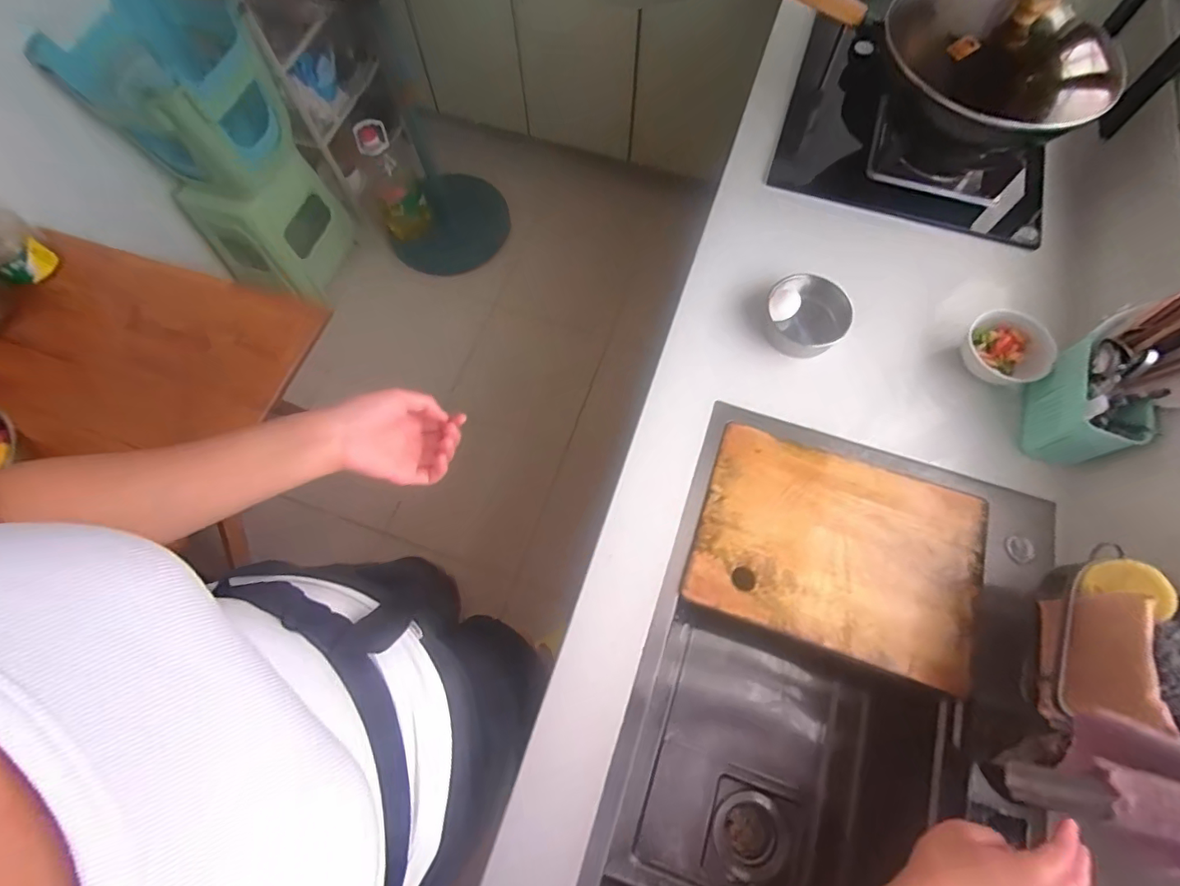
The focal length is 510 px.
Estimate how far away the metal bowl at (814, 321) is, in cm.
73.6
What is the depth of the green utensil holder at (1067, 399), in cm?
64.8
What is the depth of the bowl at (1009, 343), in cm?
72.2
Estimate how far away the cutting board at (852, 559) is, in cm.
64.4
